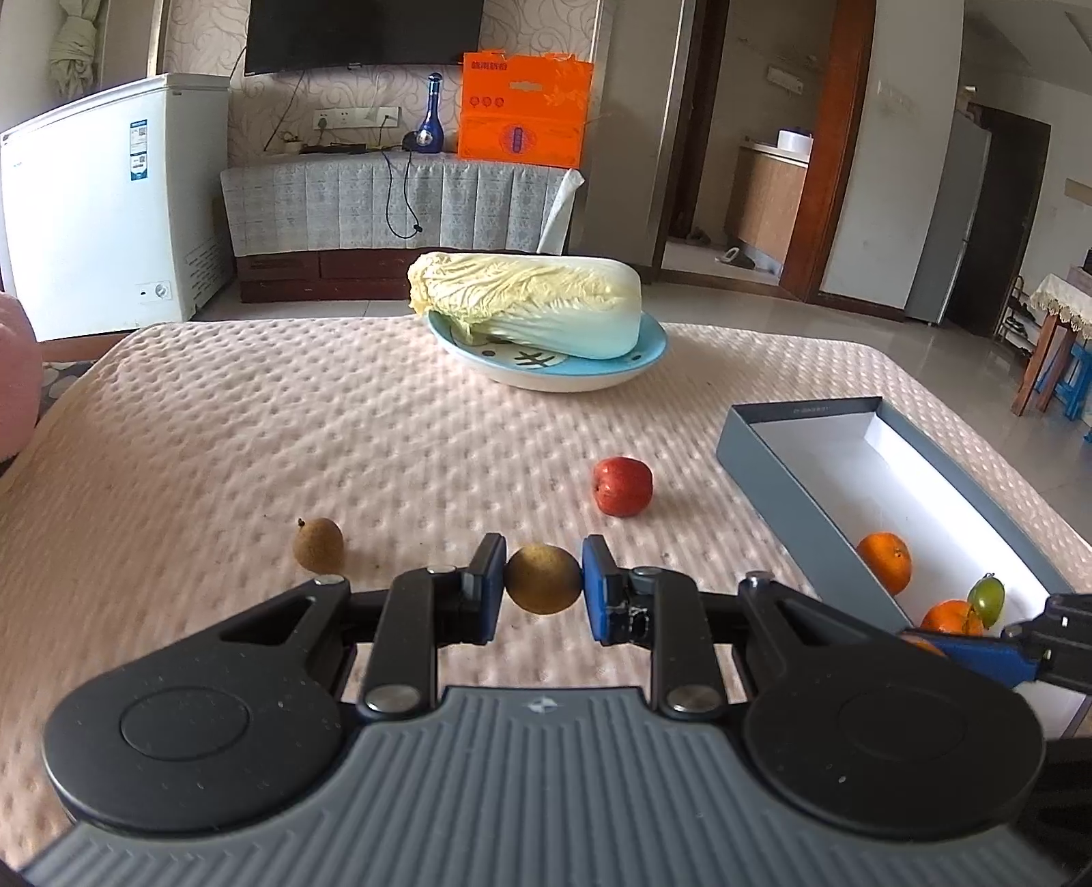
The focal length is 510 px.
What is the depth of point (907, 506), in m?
0.312
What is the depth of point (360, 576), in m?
0.227
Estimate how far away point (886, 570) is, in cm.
22.4
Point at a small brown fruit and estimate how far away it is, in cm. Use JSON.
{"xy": [320, 546], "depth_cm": 21.8}
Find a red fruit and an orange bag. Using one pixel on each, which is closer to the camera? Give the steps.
Red fruit: at (620, 482), depth ≈ 27.1 cm
Orange bag: at (525, 106), depth ≈ 138.5 cm
Depths: 27.1 < 138.5
Closer: red fruit
